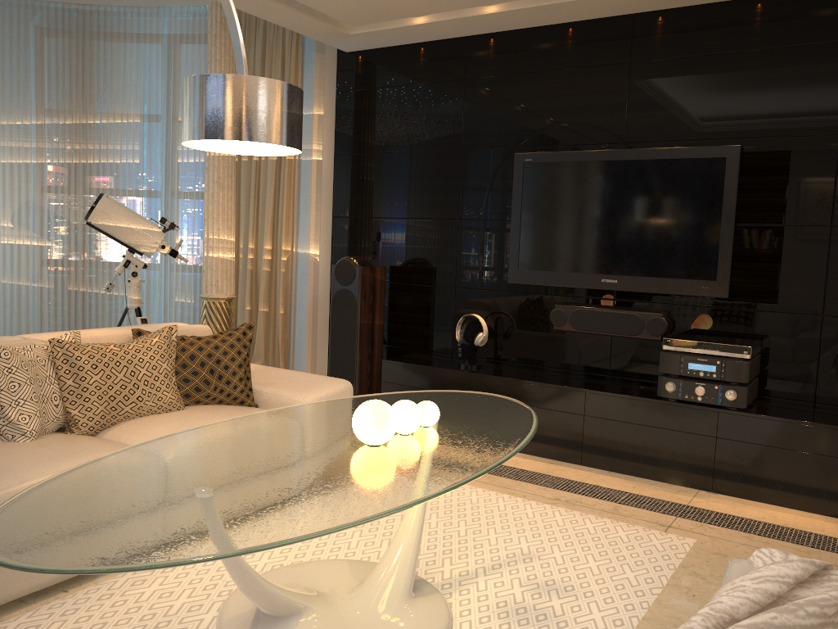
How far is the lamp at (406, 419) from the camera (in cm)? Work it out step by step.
Opposite edges: (406, 399), (406, 434)
True size ≈ 11.9 cm
Size in pixels = 434 − 399 = 35 px
Focal length ≈ 730 px
Depth = focal length × true size / size in pixels = 730 × 11.9 / 35 = 248.2 cm
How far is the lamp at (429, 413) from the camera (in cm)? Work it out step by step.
Opposite edges: (427, 400), (427, 427)
True size ≈ 9.5 cm
Size in pixels = 427 − 400 = 27 px
Depth = focal length × true size / size in pixels = 730 × 9.5 / 27 = 256.9 cm
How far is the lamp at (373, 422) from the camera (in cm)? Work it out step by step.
Opposite edges: (373, 399), (373, 446)
True size ≈ 14.7 cm
Size in pixels = 446 − 399 = 47 px
Depth = focal length × true size / size in pixels = 730 × 14.7 / 47 = 228.3 cm
